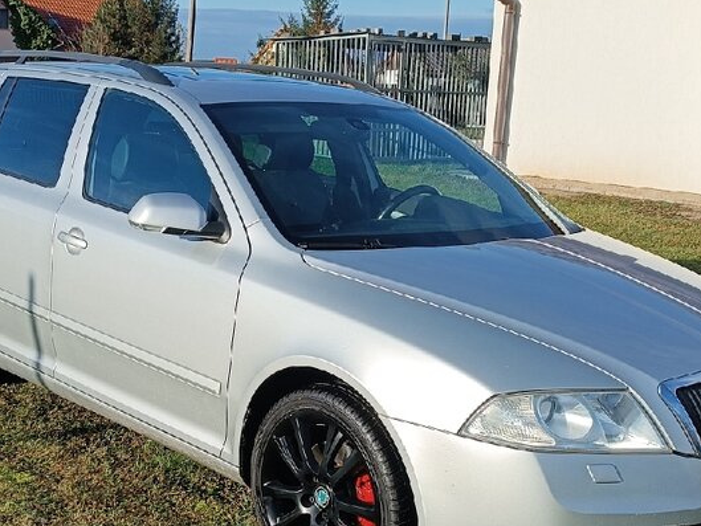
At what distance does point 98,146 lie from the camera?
15.6ft

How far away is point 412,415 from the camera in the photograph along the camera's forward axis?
3347 mm

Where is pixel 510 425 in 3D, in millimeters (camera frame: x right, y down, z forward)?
(453, 462, 3249)

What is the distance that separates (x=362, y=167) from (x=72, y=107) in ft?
4.25

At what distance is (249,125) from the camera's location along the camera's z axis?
14.7 feet

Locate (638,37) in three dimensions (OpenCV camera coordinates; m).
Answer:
(3.48, -2.70, 14.43)

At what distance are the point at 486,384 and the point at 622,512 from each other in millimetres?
519

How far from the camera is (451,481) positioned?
327 cm

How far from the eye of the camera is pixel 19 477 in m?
4.53

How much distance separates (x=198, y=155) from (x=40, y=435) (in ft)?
5.13

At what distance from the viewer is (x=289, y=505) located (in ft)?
12.4

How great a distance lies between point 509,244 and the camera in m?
4.38

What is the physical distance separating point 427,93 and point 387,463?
1589 cm

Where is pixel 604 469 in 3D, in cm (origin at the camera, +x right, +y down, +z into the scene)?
(72, 58, 323)

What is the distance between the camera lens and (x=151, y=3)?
165 ft

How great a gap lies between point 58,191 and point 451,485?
230cm

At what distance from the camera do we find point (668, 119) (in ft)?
46.5

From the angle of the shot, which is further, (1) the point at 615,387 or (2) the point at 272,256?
(2) the point at 272,256

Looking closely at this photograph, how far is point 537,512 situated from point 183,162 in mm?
1975

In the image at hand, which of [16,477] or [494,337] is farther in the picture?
[16,477]

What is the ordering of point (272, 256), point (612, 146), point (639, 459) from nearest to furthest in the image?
point (639, 459) → point (272, 256) → point (612, 146)

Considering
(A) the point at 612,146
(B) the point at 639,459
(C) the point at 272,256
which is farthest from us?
(A) the point at 612,146

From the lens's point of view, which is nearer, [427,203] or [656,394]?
[656,394]
